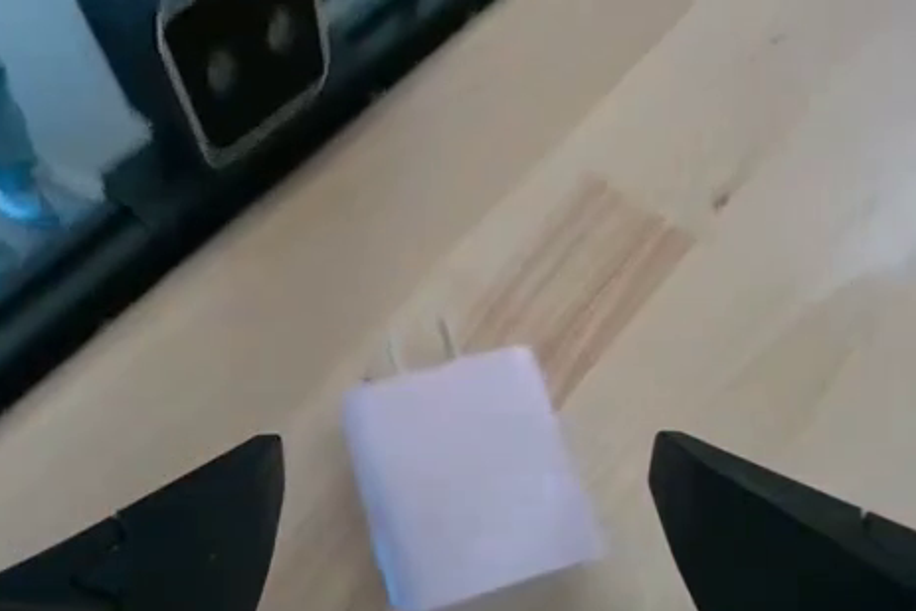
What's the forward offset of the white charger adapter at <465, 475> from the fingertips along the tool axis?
0.3 inches
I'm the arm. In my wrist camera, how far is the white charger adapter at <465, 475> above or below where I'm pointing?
down: 0.3 inches
